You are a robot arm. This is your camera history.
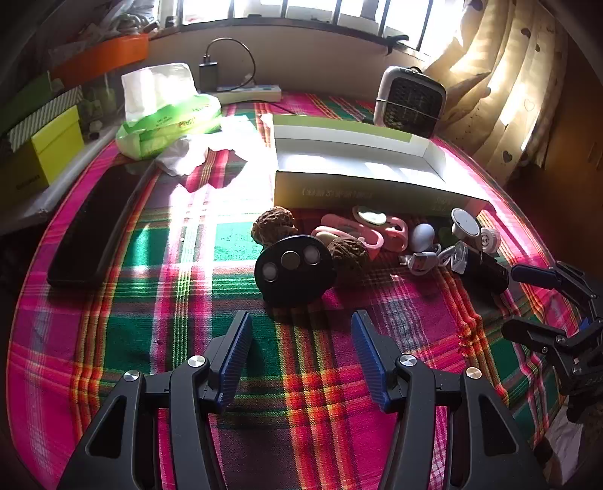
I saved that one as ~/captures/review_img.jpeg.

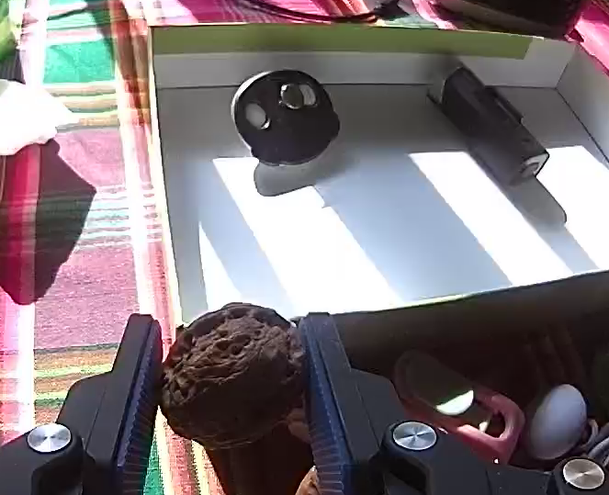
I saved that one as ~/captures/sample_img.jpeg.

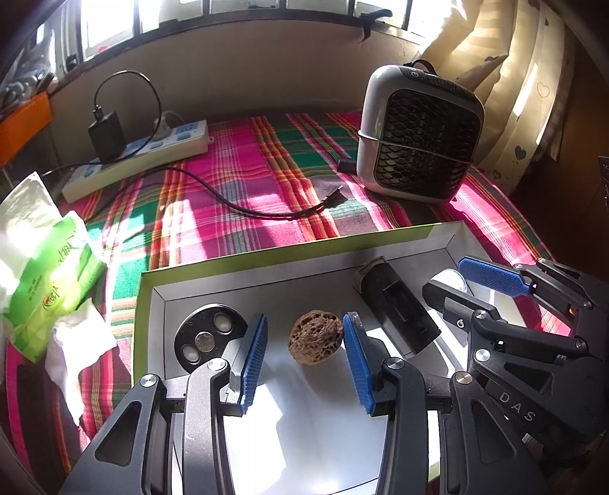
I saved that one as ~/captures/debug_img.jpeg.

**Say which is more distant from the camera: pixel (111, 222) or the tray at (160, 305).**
pixel (111, 222)

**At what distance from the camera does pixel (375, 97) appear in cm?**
15.2cm

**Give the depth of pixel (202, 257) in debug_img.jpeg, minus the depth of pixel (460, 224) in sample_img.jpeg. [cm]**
-6.3cm

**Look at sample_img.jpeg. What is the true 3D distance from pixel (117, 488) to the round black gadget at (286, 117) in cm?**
18.0cm

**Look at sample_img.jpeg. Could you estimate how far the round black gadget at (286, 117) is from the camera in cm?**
22.8cm

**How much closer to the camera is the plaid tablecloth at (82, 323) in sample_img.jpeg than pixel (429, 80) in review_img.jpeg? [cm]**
7.9cm

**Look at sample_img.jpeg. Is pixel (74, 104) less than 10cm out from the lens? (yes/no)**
no

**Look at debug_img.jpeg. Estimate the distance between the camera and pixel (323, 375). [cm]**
12.4cm

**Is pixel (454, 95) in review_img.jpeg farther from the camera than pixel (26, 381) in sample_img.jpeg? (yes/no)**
yes

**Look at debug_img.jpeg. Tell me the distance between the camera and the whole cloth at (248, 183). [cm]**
22.7cm

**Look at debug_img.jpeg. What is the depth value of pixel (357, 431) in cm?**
10.3cm

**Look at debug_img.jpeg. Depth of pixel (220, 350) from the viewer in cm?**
11.4cm

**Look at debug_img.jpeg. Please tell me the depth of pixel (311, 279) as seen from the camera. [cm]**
16.1cm

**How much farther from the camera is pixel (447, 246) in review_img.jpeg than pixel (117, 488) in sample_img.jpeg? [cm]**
11.4cm

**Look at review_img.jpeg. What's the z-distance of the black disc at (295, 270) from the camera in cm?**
13.2cm

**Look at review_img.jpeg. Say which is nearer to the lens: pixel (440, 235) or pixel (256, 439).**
pixel (256, 439)

